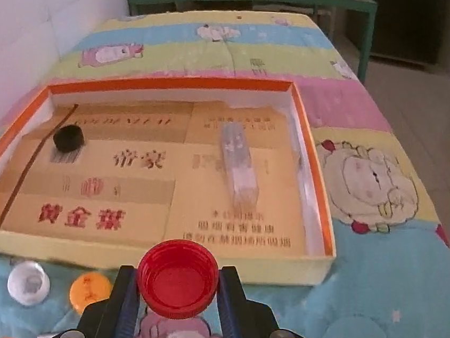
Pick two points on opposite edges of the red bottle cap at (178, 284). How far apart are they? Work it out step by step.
Physical size ≈ 3.0 cm
Endpoints: (178, 239), (178, 319)
Size in the image = 319 − 239 = 80 px
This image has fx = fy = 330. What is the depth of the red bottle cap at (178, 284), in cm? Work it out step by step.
Distance from the camera = focal length × physical size / size in the image = 330 × 3.0 / 80 = 12.4 cm
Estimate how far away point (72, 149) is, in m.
0.306
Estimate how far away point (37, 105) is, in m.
0.359
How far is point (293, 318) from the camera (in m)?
0.183
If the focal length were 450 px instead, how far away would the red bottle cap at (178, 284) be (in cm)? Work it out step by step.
Distance from the camera = focal length × physical size / size in the image = 450 × 3.0 / 80 = 16.9 cm
